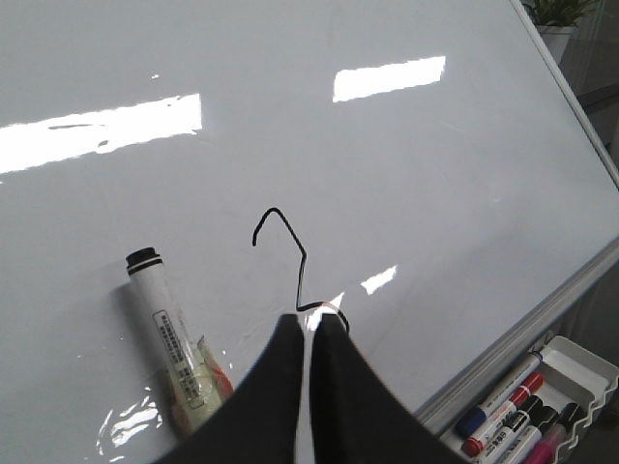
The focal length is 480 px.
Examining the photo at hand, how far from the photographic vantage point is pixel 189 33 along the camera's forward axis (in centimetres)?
29.0

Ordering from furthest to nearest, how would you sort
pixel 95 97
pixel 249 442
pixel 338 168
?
pixel 338 168 → pixel 95 97 → pixel 249 442

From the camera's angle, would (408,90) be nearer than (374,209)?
No

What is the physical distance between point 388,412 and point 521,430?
479 millimetres

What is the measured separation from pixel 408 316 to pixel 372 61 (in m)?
0.20

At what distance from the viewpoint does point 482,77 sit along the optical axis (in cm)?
47.0

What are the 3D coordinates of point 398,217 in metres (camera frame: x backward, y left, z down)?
(-0.340, -0.064, 0.004)

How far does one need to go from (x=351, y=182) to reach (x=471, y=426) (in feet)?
0.97

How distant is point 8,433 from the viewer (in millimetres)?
187

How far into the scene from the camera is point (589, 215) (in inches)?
19.70

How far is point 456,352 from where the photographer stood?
33.0 centimetres

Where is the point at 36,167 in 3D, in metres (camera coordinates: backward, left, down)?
(-0.222, 0.126, -0.021)

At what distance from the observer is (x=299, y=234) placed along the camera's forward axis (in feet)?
0.95

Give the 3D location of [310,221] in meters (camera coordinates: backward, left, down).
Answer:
(-0.296, -0.001, 0.006)

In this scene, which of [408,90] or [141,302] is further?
[408,90]

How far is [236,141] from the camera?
0.934ft

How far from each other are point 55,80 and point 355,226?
18.9cm

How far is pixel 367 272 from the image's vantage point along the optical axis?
12.13 inches

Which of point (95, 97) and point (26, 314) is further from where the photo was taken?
point (95, 97)

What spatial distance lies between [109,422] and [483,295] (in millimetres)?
273

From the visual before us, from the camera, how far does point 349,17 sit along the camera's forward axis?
0.38 m

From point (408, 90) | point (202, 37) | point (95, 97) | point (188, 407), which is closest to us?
point (188, 407)

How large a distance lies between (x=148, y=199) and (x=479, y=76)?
1.165 ft
